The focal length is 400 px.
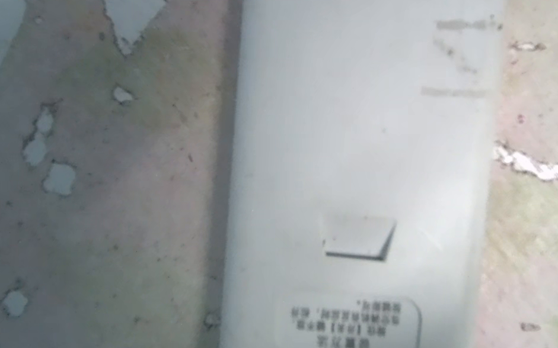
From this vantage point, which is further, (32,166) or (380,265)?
(32,166)

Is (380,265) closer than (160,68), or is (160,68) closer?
(380,265)

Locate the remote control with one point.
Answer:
(361, 142)

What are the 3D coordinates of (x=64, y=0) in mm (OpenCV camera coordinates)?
(-50, -39, 102)

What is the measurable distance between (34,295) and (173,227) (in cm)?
3.8

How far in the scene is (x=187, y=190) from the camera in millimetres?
101

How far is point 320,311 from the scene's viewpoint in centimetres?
8.0

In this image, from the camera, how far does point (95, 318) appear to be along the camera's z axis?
0.349 feet

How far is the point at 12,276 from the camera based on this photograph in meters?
0.109

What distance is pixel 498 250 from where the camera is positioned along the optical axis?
0.295 ft

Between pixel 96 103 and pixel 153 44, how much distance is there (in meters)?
0.019

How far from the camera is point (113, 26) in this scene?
101 mm

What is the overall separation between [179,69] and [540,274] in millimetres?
98

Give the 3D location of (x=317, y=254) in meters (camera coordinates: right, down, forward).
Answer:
(0.008, 0.015, 0.080)

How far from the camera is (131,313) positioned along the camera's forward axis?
0.105 metres

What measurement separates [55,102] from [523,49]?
0.113 metres

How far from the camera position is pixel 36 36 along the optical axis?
10.4 centimetres
